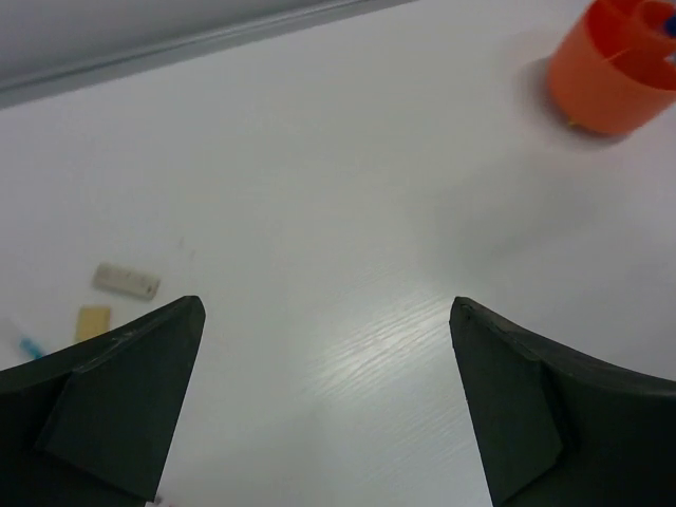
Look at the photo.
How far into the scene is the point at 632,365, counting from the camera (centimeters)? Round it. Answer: 41 centimeters
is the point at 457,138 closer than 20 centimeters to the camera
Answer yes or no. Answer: no
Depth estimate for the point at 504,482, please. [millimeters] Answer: 103 millimeters
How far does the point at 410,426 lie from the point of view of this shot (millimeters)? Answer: 362 millimeters
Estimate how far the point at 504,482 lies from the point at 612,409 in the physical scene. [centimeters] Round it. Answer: 5 centimeters
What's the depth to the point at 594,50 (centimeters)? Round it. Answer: 44 centimeters
